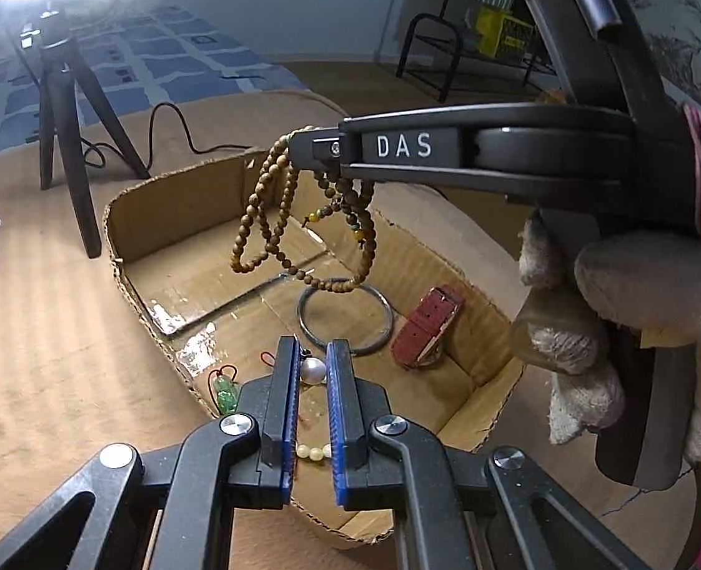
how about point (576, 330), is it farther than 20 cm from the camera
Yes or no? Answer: No.
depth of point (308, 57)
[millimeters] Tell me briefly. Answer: Along the camera's viewing axis, point (308, 57) is 1694 mm out.
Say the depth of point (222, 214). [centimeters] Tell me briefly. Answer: Seen from the camera, point (222, 214) lies at a depth of 31.3 cm.
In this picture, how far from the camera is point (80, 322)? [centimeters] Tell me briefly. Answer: Seen from the camera, point (80, 322) lies at a depth of 22.8 cm.
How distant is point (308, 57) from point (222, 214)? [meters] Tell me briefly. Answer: Going straight from point (222, 214) to point (308, 57) covers 1.757 m.
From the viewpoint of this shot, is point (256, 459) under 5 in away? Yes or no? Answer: Yes.
